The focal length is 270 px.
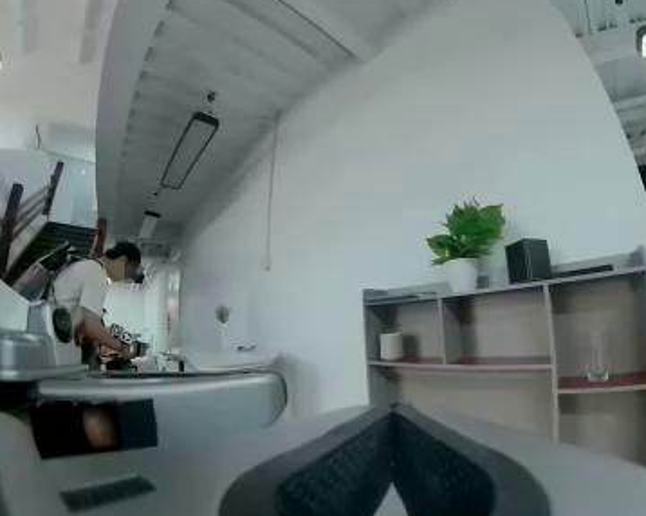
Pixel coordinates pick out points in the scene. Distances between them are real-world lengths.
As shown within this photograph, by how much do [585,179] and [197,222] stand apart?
409.1cm

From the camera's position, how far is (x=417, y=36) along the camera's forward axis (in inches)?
45.63

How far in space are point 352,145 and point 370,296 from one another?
85.0cm

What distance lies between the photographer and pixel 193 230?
3884 mm

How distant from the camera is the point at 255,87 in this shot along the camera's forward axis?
1976 millimetres

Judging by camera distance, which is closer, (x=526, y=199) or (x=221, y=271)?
(x=526, y=199)

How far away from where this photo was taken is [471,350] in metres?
0.750

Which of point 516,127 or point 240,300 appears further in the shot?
point 240,300

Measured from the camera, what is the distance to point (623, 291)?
1.390ft

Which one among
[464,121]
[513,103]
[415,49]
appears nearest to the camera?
[513,103]

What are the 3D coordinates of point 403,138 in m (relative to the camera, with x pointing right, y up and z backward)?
(0.336, 0.541, -1.120)

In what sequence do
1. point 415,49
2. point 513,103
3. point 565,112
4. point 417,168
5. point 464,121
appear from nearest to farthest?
point 565,112 < point 513,103 < point 464,121 < point 417,168 < point 415,49

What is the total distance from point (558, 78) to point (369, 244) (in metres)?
0.992

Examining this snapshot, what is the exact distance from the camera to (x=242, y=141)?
2625mm

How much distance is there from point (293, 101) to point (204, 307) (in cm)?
225.6

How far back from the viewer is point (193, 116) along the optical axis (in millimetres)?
1760

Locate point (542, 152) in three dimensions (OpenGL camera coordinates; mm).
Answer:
(665, 353, -643)

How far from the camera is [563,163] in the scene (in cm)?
58.7

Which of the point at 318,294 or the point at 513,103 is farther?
the point at 318,294

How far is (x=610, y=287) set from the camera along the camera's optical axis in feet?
1.486

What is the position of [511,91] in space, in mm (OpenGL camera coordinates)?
(640, 630, -741)

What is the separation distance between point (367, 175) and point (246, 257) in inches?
52.29

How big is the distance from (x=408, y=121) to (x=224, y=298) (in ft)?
7.000
